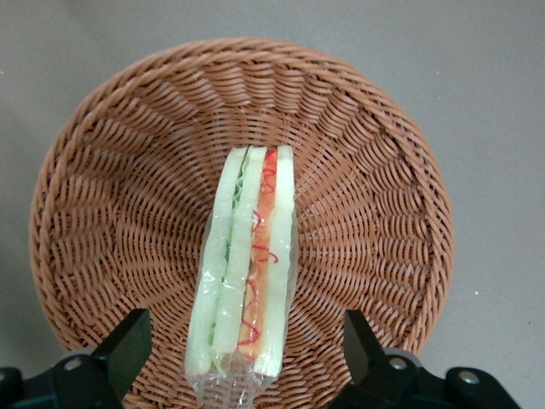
1. What direction, left or right, puts the gripper in line with the basket at 110,205?
left
2. How far ahead of the fingertips is the basket at 110,205, measured along the gripper's pointing direction (centimeters)? Digits only.
10.6
